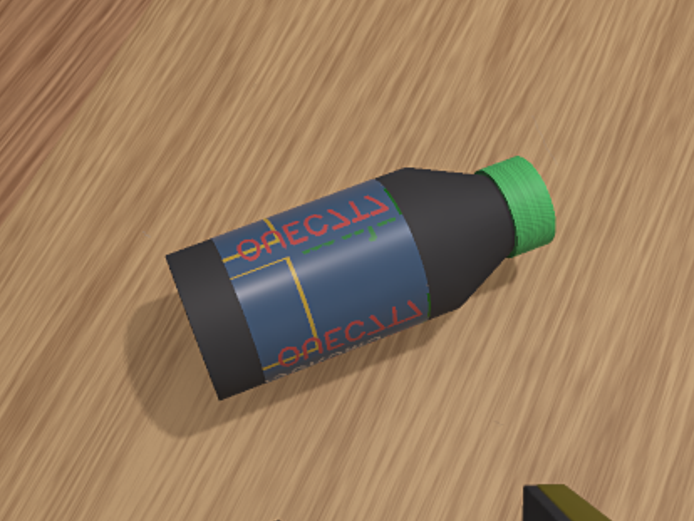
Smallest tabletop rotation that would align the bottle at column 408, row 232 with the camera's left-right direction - 23 degrees
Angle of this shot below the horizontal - 66 degrees
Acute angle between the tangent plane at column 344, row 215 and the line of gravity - 70 degrees
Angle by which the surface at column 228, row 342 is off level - 39 degrees
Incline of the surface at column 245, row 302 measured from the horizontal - 17 degrees
